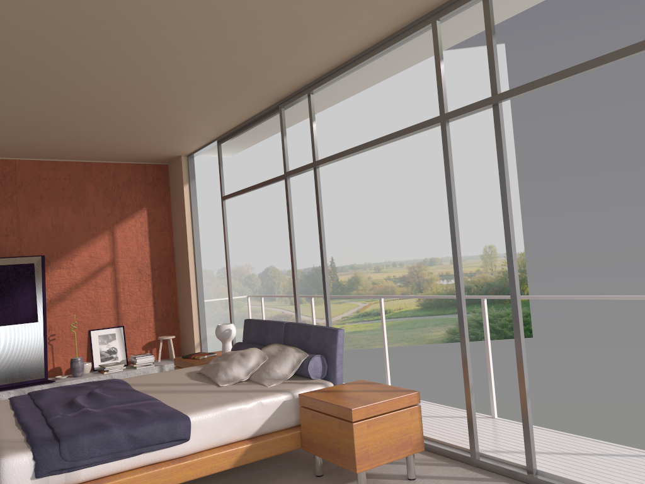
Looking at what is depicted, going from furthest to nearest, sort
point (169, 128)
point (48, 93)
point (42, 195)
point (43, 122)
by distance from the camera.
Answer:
point (42, 195) > point (169, 128) > point (43, 122) > point (48, 93)

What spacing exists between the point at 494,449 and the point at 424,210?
68.4 ft

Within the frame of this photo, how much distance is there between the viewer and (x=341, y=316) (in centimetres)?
2452

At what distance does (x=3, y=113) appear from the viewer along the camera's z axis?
5.40m

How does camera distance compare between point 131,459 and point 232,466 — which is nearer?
point 131,459

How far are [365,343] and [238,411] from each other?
21040mm

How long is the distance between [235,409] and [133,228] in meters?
5.01

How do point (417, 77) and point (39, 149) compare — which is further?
point (417, 77)

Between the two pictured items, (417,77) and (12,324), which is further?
(417,77)

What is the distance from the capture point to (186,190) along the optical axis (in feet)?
26.0

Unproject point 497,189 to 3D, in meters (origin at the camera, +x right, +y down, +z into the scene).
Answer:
(7.52, -2.26, 24.02)

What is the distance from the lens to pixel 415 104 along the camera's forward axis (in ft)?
80.4

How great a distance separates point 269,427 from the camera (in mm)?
3862

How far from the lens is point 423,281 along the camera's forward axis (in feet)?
79.4

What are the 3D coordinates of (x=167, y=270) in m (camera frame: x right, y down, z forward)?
(-2.30, 0.42, 8.28)

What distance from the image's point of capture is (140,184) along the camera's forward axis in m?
8.16

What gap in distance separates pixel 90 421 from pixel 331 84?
3.39m

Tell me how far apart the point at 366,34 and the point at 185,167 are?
4.40m

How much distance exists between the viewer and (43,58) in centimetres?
419

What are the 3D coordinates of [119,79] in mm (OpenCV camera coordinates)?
(-1726, -1383, 4761)

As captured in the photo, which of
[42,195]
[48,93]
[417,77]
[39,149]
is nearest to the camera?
[48,93]

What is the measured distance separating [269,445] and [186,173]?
16.5 feet

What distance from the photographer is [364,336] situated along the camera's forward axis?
24.4 m
